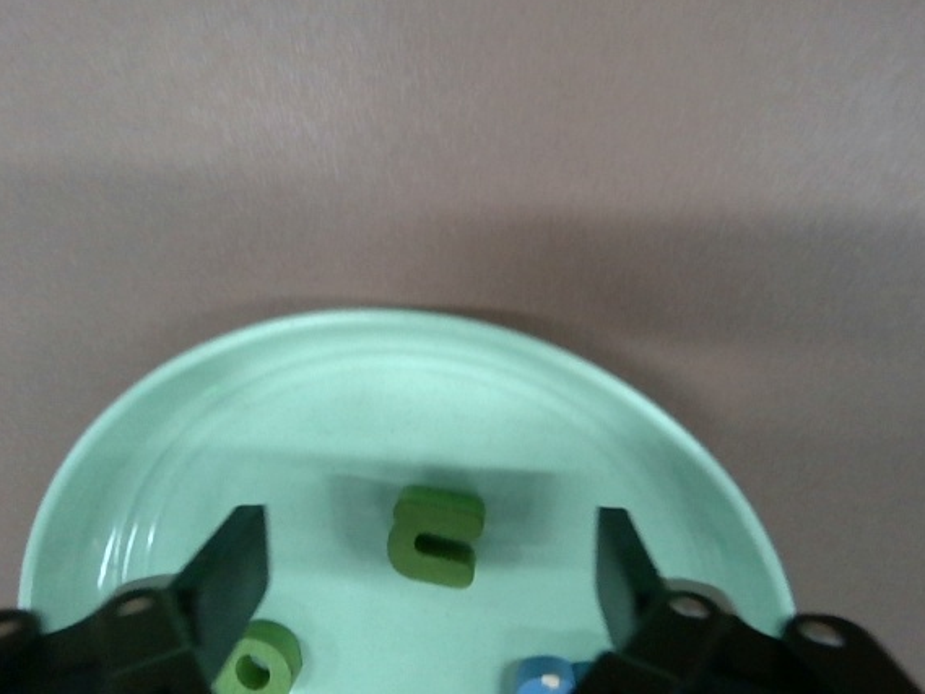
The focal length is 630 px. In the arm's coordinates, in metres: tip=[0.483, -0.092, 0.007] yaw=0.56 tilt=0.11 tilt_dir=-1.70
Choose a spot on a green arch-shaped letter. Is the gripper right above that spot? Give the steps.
Green arch-shaped letter: pixel (436, 533)
Spot straight below the gripper: (430, 548)
Offset right in the picture ~ 0.002 m
Offset up in the picture ~ 0.003 m
Picture right, in the arm's axes = (cos(yaw), sin(yaw)) = (cos(0.56), sin(0.56)) = (0.847, 0.531)
Picture up, in the arm's axes = (-sin(yaw), cos(yaw)) = (-0.531, 0.847)
Move = offset right * picture right + offset up * picture up = 0.002 * (0.847, 0.531) + 0.003 * (-0.531, 0.847) = (0.000, 0.004) m
Target = tip + move = (0.483, -0.092) + (0.000, 0.004) = (0.483, -0.088) m
Distance to move = sqrt(0.000**2 + 0.004**2) = 0.004 m
Lined up (within 0.02 m)? 0.004 < 0.02, so yes
